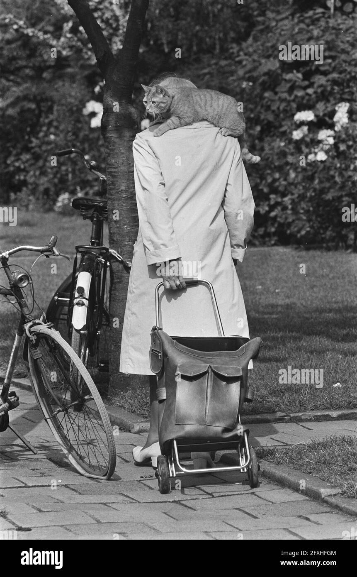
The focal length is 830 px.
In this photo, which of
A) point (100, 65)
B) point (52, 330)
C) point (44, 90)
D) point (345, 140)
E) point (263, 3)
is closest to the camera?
point (52, 330)

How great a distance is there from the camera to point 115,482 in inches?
159

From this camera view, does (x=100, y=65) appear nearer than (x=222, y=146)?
No

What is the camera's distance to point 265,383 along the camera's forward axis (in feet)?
18.4

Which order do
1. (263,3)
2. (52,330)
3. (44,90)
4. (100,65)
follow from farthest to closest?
(44,90) > (263,3) > (100,65) > (52,330)

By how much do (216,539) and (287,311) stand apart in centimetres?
531

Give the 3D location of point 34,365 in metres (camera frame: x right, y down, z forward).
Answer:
(-0.74, 0.40, 4.27)

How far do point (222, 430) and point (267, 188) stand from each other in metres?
9.73

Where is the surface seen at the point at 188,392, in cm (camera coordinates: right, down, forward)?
(4, 47, 373)

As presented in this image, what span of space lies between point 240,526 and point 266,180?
33.2 ft

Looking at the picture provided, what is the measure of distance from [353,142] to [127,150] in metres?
7.65

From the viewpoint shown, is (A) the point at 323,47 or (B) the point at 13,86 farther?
(B) the point at 13,86

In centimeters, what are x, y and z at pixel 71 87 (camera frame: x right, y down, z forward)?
(-236, -442, 1819)

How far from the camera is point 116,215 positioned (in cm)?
546

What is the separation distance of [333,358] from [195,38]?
44.2 feet

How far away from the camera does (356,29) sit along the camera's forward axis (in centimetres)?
1323

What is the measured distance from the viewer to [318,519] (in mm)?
3471

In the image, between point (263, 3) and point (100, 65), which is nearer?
point (100, 65)

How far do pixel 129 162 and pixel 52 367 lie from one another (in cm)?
145

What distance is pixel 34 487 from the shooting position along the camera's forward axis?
12.8ft

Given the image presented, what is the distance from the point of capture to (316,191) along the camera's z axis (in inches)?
494

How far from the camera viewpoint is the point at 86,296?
5504 millimetres

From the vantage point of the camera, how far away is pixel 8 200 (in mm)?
20438
